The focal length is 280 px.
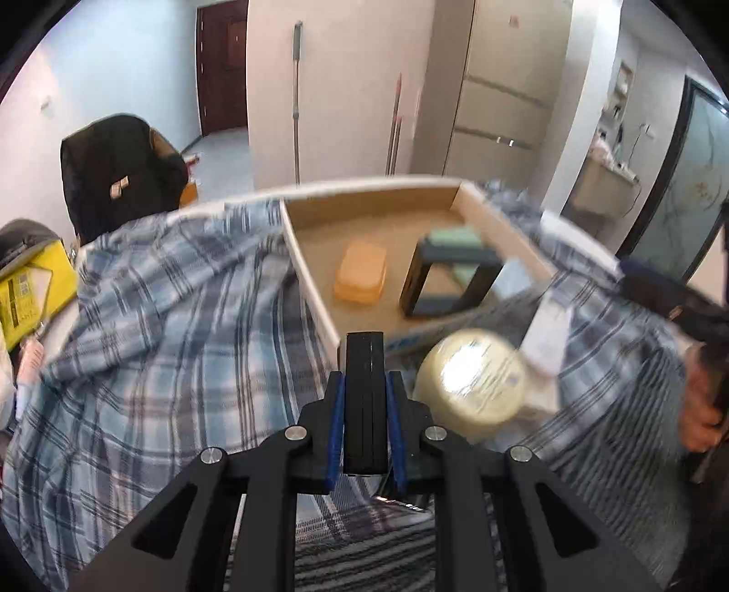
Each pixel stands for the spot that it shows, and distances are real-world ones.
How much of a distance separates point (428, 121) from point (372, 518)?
154.9 cm

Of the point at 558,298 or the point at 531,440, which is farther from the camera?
the point at 558,298

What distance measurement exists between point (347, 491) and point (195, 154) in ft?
12.09

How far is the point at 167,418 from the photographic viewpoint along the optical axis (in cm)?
15.4

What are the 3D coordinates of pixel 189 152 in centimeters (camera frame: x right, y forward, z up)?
(-219.3, 259.0, 194.0)

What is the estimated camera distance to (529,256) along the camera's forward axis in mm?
268

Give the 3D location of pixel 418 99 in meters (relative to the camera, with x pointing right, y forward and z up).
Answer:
(0.300, 1.216, 1.156)

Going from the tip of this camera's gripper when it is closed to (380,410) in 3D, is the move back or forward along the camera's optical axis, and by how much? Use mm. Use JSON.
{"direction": "back", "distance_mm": 23}

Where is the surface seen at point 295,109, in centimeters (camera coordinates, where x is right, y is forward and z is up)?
(-36.1, 115.8, 103.0)

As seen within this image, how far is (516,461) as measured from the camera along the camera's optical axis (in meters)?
0.06

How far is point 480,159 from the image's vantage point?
1.09 m

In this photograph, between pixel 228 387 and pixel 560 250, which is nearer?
pixel 228 387

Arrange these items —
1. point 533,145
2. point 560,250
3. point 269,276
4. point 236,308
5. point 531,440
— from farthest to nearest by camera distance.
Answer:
1. point 533,145
2. point 560,250
3. point 269,276
4. point 236,308
5. point 531,440

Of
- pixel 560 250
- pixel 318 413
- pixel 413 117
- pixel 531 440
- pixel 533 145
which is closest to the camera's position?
pixel 318 413

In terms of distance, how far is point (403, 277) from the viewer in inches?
10.51

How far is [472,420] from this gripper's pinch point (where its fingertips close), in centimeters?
6.5

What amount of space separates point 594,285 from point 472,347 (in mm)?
274

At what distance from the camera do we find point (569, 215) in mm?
1541

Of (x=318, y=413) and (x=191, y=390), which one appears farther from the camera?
(x=191, y=390)

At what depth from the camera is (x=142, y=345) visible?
0.594ft

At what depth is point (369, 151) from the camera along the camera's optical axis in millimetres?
1425

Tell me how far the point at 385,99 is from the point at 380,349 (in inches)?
61.74

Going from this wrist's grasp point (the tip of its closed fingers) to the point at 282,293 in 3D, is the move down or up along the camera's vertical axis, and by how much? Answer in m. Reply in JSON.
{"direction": "up", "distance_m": 0.047}

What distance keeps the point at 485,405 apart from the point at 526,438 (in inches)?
3.00

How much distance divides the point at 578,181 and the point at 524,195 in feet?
5.14

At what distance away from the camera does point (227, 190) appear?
190.8 cm

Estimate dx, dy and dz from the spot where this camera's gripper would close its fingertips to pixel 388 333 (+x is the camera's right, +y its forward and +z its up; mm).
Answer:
(19, 94, 14)
